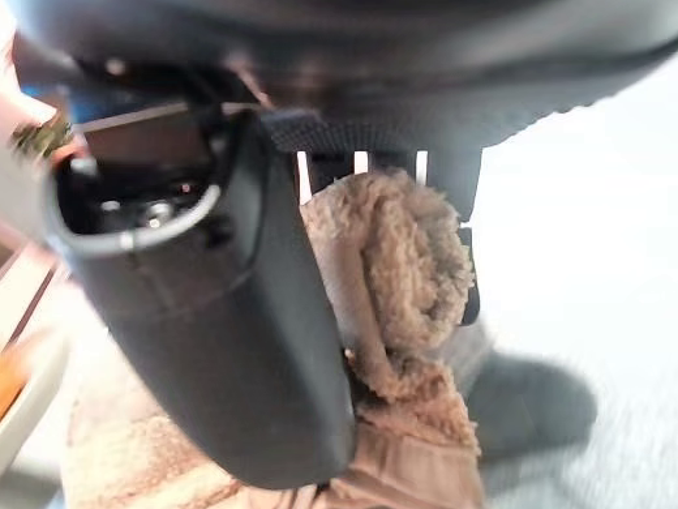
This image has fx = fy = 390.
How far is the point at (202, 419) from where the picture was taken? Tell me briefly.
In this image, the depth of the point at (202, 419) is roughly 2.7 in.
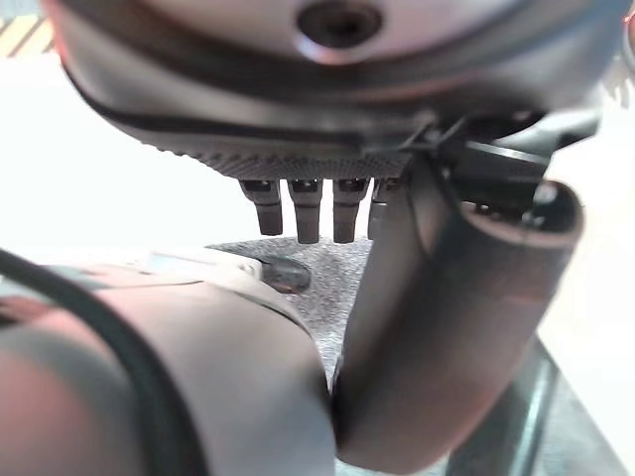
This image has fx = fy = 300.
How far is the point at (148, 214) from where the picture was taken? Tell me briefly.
In this image, the depth of the point at (148, 214) is roughly 23.3 in.
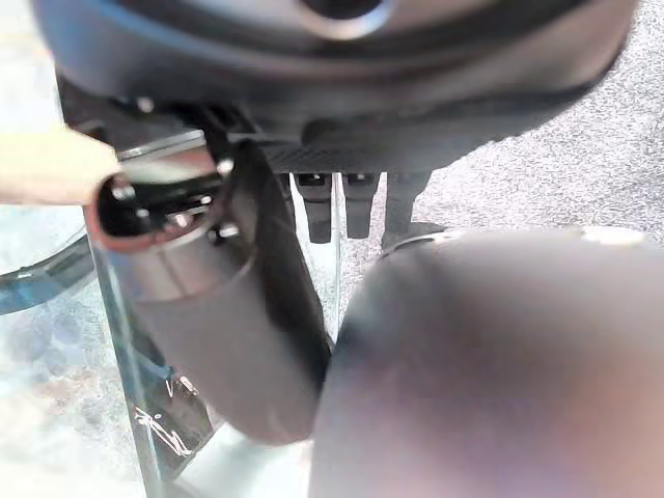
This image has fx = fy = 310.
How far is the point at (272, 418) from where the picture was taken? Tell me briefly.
In this image, the depth of the point at (272, 418) is roughly 3.1 in.
